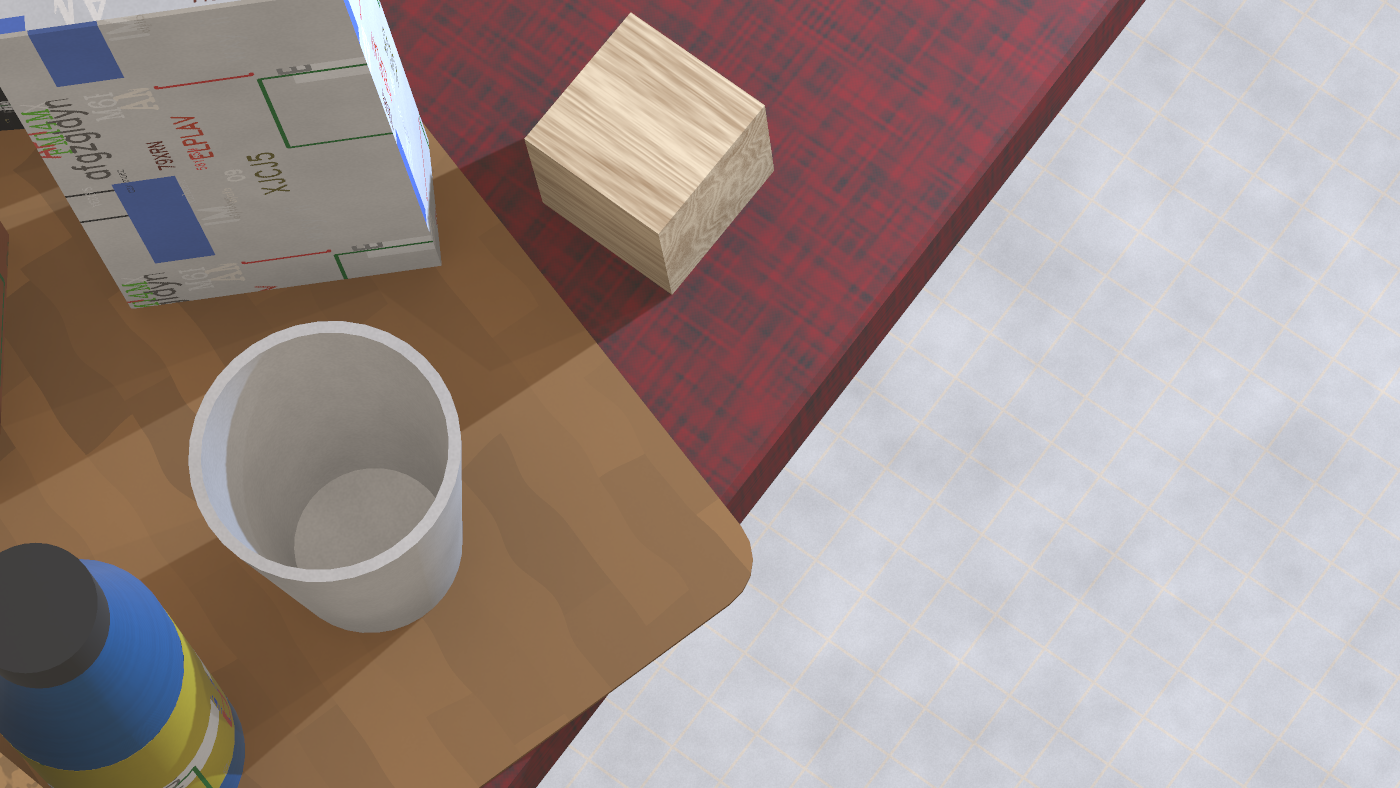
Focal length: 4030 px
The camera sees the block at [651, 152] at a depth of 101.6 centimeters.
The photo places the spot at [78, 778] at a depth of 94.2 centimeters.
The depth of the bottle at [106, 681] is 90.8 centimeters.
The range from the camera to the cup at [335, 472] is 103.2 centimeters.
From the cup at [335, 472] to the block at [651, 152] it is 11.6 centimeters.
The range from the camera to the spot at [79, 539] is 103.8 centimeters.
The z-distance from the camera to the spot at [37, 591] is 89.2 centimeters.
